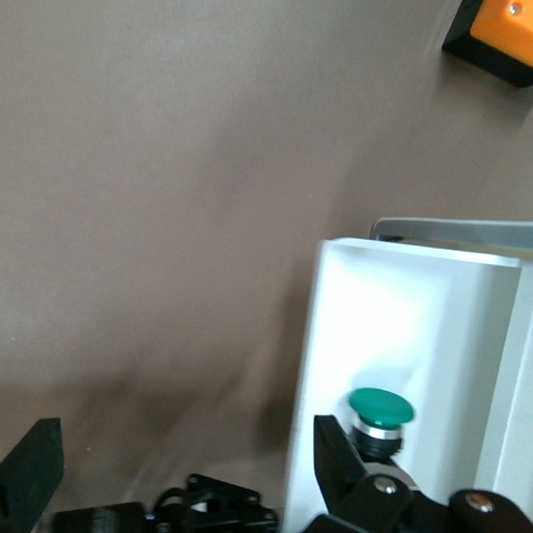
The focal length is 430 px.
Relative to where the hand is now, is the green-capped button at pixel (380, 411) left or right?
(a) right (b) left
a
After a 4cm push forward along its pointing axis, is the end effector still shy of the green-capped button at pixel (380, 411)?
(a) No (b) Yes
b
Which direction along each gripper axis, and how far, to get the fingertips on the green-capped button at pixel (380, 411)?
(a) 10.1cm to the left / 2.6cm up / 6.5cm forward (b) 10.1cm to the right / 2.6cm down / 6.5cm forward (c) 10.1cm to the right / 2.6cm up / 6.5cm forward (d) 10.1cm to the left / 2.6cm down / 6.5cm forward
b
